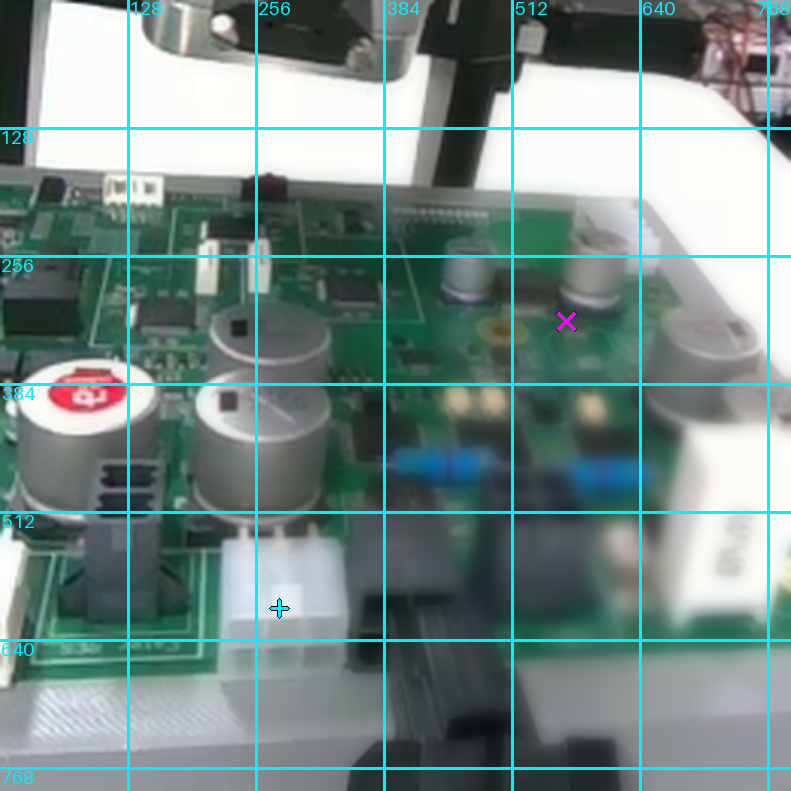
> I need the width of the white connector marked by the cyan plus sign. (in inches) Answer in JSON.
{"answer_in": 0.6}
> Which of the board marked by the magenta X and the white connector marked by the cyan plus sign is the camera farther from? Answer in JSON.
{"answer": "board"}
